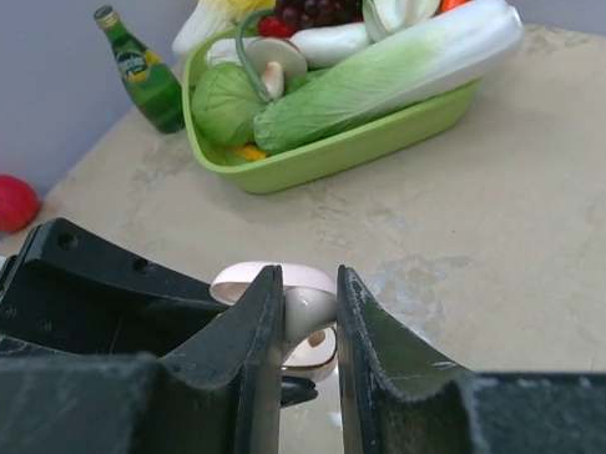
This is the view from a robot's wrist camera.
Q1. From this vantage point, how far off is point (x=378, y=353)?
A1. 3.2 inches.

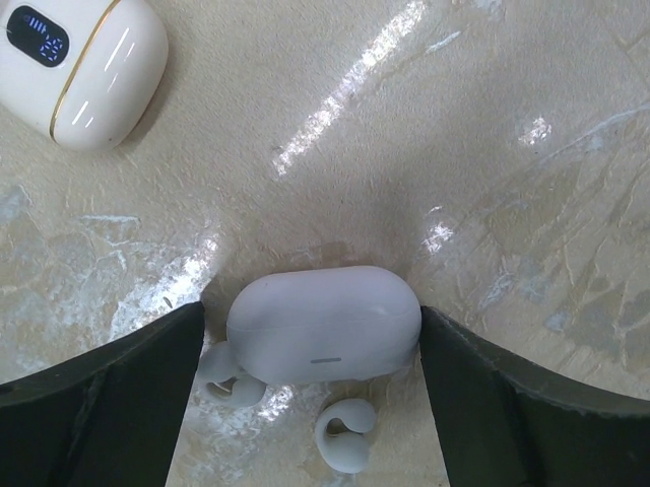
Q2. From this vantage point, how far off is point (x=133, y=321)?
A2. 6.0 inches.

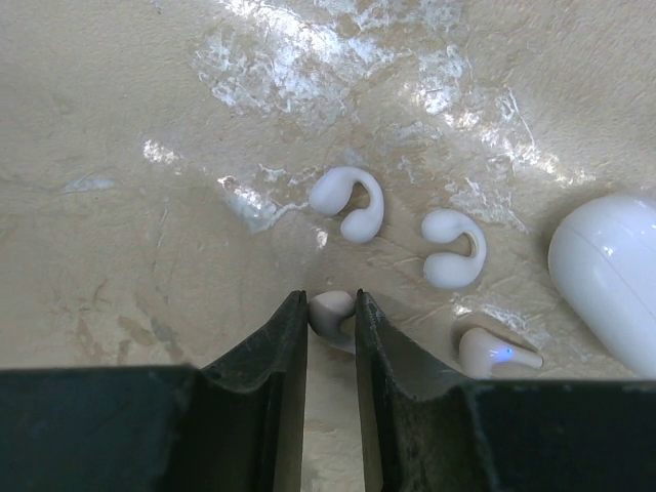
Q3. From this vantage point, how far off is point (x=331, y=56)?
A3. 5.4 inches.

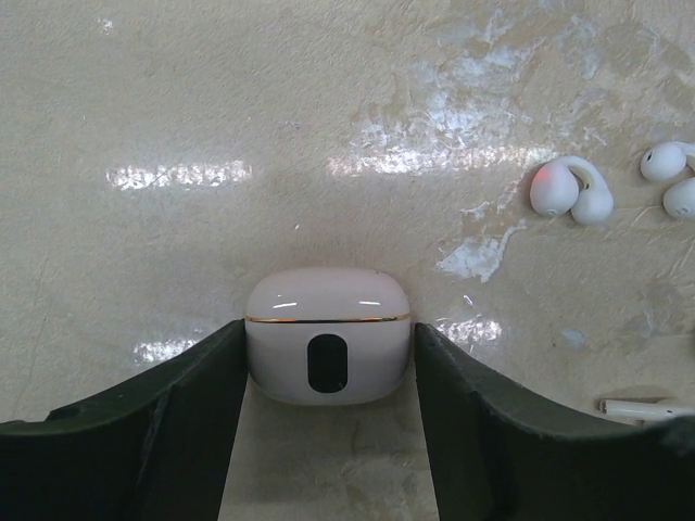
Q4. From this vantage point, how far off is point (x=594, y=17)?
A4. 5.7 inches.

